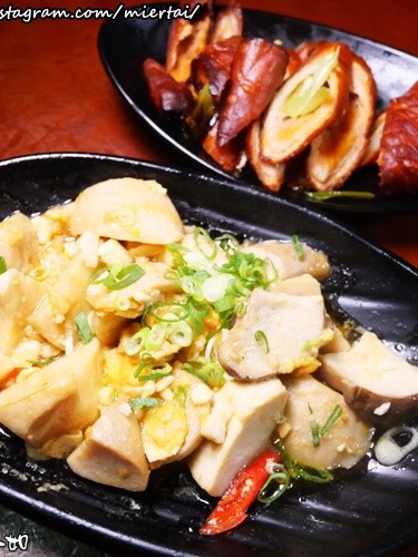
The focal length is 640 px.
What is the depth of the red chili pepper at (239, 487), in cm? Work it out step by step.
Edge pixels: (271, 449), (215, 535)
True span ≈ 3.8 cm
Span in the image = √((271 - 215)² + (535 - 449)²) = 103 px
Distance from the camera = focal length × true span / span in the image = 640 × 3.8 / 103 = 23.6 cm
